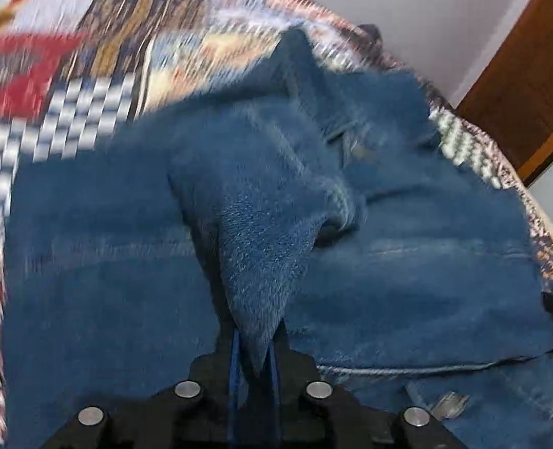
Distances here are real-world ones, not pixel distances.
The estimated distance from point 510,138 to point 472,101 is 43.6cm.
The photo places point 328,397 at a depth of 7.1cm.
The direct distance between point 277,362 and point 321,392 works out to 2.0cm.
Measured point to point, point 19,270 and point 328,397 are 17.9cm apart.
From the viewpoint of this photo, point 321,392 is 7.3cm away.
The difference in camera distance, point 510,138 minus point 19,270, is 141.2cm.
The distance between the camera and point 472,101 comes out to 182.8cm.
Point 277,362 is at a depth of 8.9cm.
